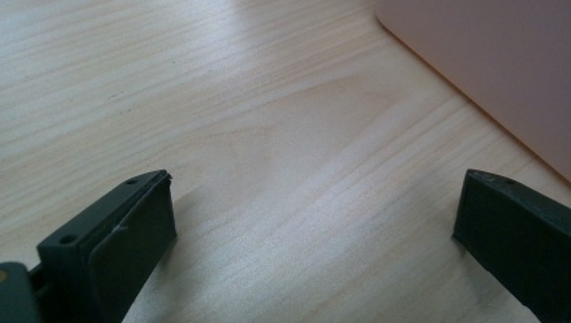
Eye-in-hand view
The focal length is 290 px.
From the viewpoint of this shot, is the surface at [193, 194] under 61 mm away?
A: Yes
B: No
B

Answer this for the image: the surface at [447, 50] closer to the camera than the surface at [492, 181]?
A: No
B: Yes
A

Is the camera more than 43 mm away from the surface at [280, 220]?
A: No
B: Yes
B

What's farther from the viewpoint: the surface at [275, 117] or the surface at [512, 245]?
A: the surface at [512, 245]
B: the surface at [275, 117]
B

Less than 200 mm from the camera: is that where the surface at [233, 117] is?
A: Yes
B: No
A

